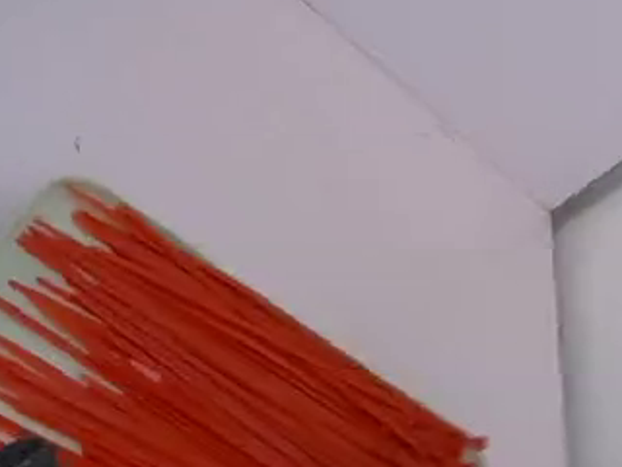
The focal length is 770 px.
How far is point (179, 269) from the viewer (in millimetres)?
505

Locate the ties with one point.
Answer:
(251,460)

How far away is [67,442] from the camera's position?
1.327 feet

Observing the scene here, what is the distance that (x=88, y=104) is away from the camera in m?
0.54

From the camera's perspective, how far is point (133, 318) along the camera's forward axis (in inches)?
18.34

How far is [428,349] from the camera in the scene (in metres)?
0.63

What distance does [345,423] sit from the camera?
519mm

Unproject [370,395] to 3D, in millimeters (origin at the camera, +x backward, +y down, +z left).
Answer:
(-545, 114, -43)

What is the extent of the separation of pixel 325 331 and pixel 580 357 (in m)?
0.35

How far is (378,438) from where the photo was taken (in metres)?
0.53

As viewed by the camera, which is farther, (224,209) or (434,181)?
(434,181)

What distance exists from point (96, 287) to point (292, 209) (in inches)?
7.66

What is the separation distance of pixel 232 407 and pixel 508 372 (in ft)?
1.03

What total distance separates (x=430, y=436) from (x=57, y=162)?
12.47 inches

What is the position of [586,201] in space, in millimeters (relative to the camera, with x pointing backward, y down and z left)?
(-910, -39, -341)

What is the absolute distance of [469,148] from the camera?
34.91 inches

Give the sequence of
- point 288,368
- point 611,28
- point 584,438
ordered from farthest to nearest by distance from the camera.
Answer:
point 611,28 → point 584,438 → point 288,368

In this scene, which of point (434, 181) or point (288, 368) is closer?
point (288, 368)
